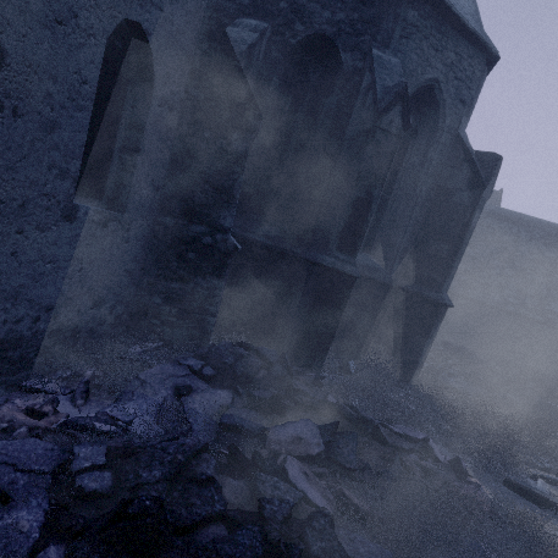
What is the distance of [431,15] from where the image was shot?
26.0 ft

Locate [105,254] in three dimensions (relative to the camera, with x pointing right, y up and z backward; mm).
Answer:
(-2204, 287, -5001)

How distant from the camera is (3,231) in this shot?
346 centimetres

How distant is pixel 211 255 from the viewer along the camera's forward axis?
611 cm

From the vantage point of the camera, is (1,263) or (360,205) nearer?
(1,263)

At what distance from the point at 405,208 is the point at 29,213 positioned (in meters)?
7.44

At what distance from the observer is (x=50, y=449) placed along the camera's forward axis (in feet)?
8.76

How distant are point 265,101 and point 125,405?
6.49 metres

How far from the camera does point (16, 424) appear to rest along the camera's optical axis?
132 inches

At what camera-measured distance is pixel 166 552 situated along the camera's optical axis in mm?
2149

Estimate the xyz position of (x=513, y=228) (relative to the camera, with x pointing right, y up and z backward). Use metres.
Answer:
(14.71, 3.00, -25.17)

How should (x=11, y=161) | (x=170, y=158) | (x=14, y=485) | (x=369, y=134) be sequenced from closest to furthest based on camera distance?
(x=14, y=485)
(x=11, y=161)
(x=170, y=158)
(x=369, y=134)

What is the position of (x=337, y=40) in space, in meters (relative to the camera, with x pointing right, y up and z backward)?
(1.11, 4.45, -7.95)

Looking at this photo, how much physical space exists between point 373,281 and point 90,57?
6466mm

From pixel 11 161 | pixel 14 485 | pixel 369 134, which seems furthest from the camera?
pixel 369 134

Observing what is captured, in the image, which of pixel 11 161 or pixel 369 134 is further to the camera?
pixel 369 134

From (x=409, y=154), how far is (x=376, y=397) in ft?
17.8

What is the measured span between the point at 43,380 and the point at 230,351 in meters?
2.33

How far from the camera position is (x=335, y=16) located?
7945 mm

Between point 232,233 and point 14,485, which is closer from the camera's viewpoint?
point 14,485

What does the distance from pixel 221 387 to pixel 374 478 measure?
2155mm

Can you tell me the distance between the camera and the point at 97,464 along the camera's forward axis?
2585 millimetres

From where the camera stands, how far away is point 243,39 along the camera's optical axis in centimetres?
741
